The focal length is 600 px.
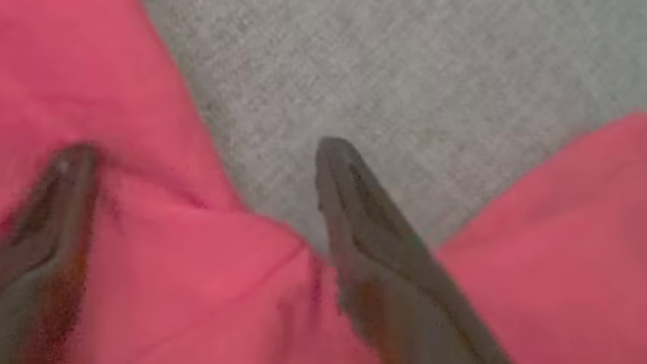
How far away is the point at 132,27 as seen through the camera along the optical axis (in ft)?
0.282

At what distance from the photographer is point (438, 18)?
0.423 ft

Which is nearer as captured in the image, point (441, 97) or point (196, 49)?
point (196, 49)

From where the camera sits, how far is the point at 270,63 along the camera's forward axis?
0.110 metres

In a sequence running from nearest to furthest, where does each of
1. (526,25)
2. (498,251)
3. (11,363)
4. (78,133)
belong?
1. (11,363)
2. (78,133)
3. (498,251)
4. (526,25)

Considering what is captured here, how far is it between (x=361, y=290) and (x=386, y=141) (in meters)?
0.042

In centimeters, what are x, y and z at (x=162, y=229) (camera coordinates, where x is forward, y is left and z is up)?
(9.6, 2.6, -0.8)

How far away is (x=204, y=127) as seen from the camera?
0.097m

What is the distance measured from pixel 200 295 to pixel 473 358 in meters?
0.041

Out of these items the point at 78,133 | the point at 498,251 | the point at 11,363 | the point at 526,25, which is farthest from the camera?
the point at 526,25

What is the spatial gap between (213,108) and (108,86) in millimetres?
22

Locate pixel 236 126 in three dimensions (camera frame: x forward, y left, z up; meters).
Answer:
(0.106, 0.015, 0.010)

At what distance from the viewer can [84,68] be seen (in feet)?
0.283

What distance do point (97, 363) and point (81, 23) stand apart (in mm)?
50

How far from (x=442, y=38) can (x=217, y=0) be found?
0.160 feet

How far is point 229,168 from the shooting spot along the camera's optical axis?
10.4 cm

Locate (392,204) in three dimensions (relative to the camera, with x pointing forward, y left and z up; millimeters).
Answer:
(93, -10, -3)

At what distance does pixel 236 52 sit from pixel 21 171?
0.142 ft

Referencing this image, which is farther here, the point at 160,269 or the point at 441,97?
the point at 441,97

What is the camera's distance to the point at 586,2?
0.493 ft

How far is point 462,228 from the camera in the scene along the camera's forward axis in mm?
125

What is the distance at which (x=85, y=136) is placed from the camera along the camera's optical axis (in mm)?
91

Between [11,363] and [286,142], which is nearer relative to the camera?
[11,363]
